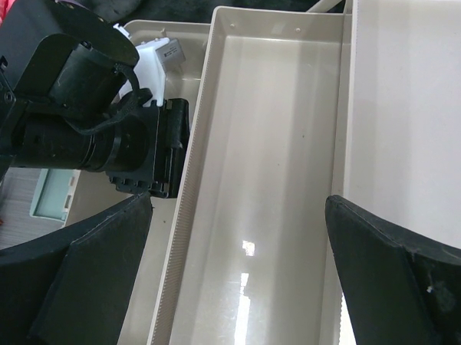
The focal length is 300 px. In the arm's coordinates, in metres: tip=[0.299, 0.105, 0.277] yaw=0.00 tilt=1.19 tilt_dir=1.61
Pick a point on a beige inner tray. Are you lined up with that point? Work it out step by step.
Beige inner tray: at (259, 284)
Where the gripper would land if it went straight down: (253, 229)
Gap right in the picture ≈ 0.004 m
Gap up in the picture ≈ -0.048 m
Picture right, in the arm's axes = (cos(yaw), sin(yaw)) = (cos(0.00), sin(0.00)) = (1.000, 0.000)
Picture up, in the arm's axes = (-sin(yaw), cos(yaw)) = (0.000, 1.000)
Move = gap right * picture right + gap up * picture up = 0.004 * (1.000, 0.000) + (-0.048) * (0.000, 1.000) = (0.004, -0.048) m
Goal = tip + move = (0.299, 0.105) + (0.004, -0.048) = (0.303, 0.057) m
Distance to move = sqrt(0.004^2 + (-0.048)^2) = 0.048 m
Lined up (within 0.02 m)? 0.048 >= 0.02, so no
